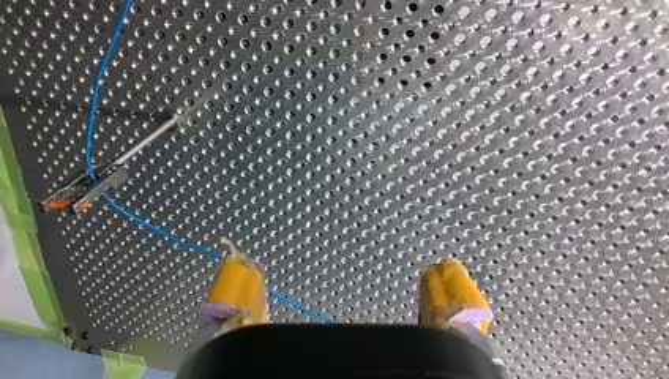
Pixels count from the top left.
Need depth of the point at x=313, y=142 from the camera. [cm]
Looking through the camera, the point at x=313, y=142 is about 45.0 cm away.

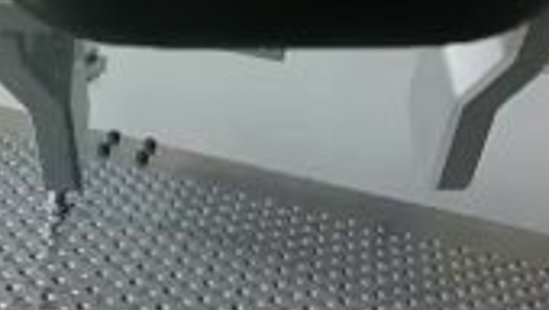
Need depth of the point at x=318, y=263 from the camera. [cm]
Looking through the camera, the point at x=318, y=263 is about 63.3 cm away.

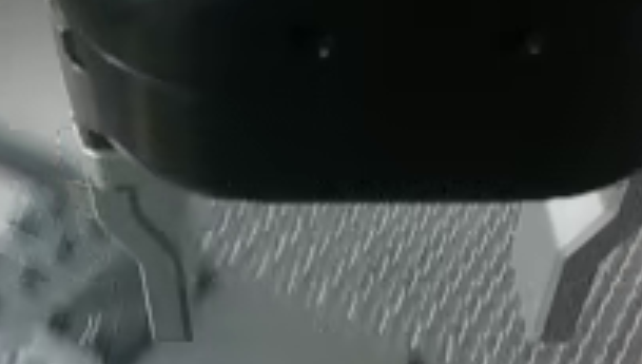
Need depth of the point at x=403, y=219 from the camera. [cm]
Looking through the camera, the point at x=403, y=219 is about 61.0 cm away.

